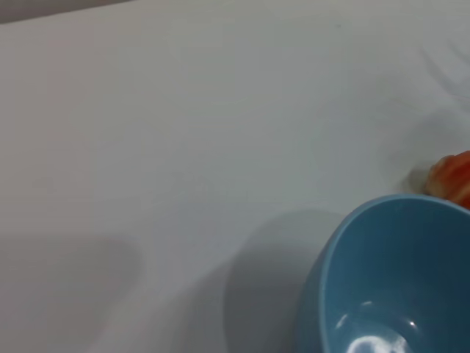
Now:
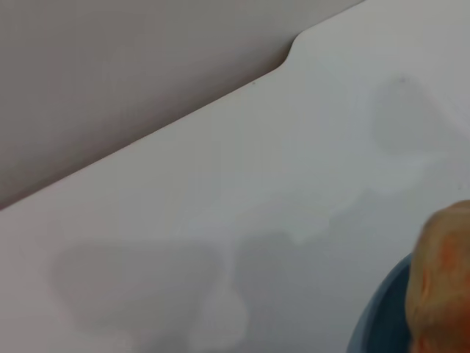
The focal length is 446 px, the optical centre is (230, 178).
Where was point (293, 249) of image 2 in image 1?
[219, 150]
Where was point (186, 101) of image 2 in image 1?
out of view
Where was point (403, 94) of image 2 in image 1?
[337, 37]
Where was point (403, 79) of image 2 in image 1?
[338, 25]
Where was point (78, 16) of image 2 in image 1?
out of view
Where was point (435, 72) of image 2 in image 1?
[367, 26]
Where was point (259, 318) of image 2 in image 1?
[176, 207]
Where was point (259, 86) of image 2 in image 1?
out of view
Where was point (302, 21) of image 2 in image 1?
out of view
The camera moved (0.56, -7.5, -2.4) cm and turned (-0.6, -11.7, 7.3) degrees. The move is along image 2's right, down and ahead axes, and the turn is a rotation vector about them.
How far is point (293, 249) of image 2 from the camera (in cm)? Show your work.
In image 1: (219, 150)
Lens distortion: small
Without the rotation = (219, 150) rotated by (0.6, 11.7, -7.3) degrees = (307, 141)
Parallax in y = 141 − 249 = -108 px
Pixels from centre = 141 − 178 = -37 px
Depth = (focal length × move down − pixels from centre × move ahead) / parallax = (446 × (-7.5) − (-37) × (-2.4)) / (-108) = (-3345 − 88.8) / (-108) = -3433.8 / (-108) = 31.8 cm
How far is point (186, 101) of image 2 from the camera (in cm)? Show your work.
In image 1: out of view, so can't triangulate
Estimated depth ≈ 39.7 cm
